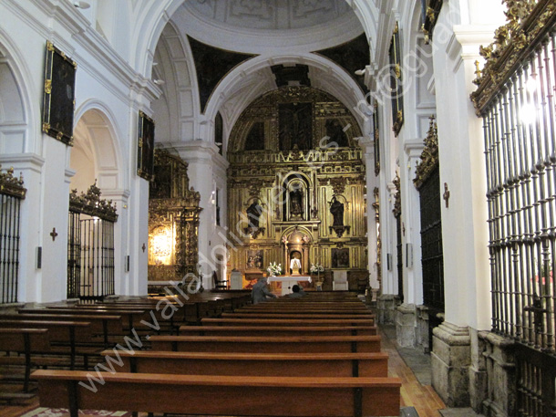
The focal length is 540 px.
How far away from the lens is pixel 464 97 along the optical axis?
515 centimetres

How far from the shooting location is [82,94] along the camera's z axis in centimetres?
1224

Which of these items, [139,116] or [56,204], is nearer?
[56,204]

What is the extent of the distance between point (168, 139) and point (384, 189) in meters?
11.5

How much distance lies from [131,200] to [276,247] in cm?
1207

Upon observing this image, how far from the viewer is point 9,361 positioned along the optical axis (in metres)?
5.72

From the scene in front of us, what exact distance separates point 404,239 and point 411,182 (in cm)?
119

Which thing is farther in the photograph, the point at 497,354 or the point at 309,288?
the point at 309,288

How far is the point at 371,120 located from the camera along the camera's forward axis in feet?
74.8

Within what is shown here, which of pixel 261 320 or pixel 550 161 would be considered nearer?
pixel 550 161

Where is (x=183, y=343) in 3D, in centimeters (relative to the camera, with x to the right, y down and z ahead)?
(-80, 114, 459)

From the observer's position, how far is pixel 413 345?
30.1 feet

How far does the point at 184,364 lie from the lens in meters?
3.69

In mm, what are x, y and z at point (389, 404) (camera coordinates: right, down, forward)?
(599, 1052, 2906)

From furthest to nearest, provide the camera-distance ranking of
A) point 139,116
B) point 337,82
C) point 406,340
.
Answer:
point 337,82 → point 139,116 → point 406,340

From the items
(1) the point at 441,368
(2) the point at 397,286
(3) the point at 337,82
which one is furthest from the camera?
(3) the point at 337,82

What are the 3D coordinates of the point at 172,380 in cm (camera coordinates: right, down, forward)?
(-57, 94, 294)

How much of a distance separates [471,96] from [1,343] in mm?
5344

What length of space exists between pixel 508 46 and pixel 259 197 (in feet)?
74.9

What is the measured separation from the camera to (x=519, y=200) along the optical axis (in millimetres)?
4195

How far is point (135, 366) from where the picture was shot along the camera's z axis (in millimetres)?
3721

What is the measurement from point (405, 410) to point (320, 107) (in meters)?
24.7

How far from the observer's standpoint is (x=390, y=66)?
1160cm
